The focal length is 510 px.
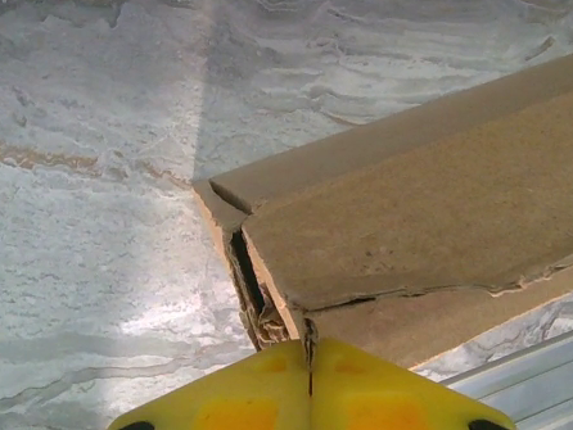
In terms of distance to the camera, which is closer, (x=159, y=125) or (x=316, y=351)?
(x=316, y=351)

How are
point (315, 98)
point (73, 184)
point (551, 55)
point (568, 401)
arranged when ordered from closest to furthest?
point (73, 184), point (315, 98), point (551, 55), point (568, 401)

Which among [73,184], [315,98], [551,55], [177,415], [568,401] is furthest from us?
[568,401]

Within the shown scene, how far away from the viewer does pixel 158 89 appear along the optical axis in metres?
0.253

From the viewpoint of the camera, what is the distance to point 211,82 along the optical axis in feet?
0.847

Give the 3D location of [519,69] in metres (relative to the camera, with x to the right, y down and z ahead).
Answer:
(0.143, -0.089, 0.299)

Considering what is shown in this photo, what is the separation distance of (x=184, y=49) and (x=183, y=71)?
11 millimetres

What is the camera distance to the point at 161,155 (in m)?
0.260

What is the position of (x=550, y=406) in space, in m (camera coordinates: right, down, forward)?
(0.189, 0.137, 0.363)

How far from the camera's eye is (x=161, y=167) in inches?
10.30

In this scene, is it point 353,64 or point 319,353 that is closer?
point 319,353

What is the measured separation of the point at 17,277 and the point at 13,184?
4.7 centimetres

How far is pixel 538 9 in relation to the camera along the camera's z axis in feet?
0.968

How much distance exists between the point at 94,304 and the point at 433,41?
237 mm

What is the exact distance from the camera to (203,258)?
10.92 inches

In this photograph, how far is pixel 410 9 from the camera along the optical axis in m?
0.276

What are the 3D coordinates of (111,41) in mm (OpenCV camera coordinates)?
(-86, -85, 243)

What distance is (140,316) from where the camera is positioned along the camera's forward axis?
27.6cm

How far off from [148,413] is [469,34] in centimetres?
28.6

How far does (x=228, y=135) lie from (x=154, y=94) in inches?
1.67

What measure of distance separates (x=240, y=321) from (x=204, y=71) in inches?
5.48

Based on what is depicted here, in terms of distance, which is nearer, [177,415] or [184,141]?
[177,415]

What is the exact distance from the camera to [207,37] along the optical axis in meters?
0.253
